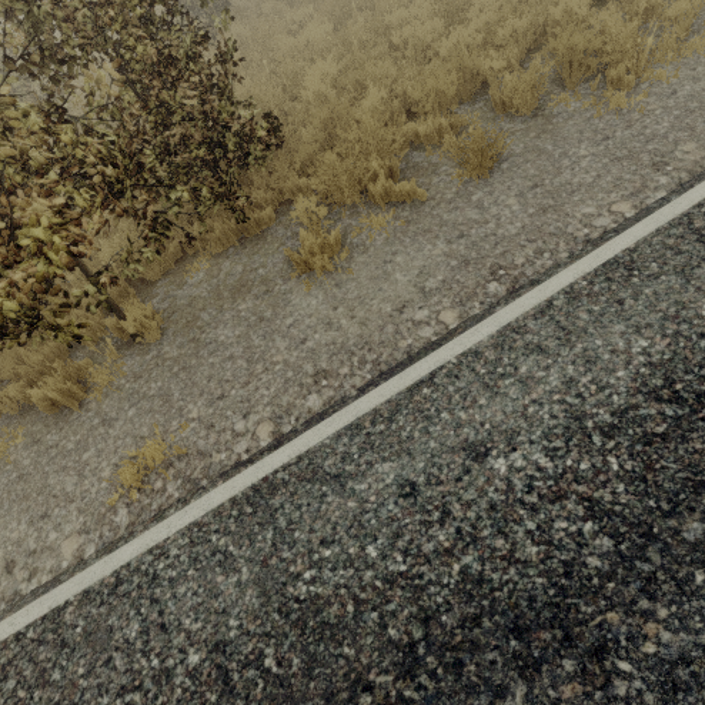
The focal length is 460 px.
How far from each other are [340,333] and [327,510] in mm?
1841

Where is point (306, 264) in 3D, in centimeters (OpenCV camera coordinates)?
(-54, -99, 516)

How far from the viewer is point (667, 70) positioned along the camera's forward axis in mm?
5639

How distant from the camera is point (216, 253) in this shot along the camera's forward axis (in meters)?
6.08

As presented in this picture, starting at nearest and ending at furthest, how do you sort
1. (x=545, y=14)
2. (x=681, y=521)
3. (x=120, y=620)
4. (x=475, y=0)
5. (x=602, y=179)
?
(x=681, y=521) → (x=120, y=620) → (x=602, y=179) → (x=545, y=14) → (x=475, y=0)

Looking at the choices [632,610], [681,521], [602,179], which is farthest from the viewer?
[602,179]

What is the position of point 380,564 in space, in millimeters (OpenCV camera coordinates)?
(172, 1374, 2958)

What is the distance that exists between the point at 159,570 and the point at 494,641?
240cm

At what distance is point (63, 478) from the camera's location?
4.40 m

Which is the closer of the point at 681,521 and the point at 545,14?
the point at 681,521

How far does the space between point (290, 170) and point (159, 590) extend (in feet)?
17.3

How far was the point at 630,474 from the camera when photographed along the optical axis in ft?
9.48

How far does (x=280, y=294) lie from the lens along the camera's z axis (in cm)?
516

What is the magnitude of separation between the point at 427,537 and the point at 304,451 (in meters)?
1.18

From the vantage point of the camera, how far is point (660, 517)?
270 cm

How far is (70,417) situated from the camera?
16.1 feet

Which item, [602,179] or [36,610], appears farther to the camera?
[602,179]

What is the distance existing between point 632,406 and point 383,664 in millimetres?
2276

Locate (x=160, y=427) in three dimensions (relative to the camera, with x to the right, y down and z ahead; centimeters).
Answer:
(-193, 75, 446)

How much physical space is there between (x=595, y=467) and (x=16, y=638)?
14.4 feet

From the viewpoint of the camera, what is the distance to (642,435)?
119 inches

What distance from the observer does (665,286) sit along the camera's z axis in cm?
367

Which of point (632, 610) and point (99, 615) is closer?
point (632, 610)
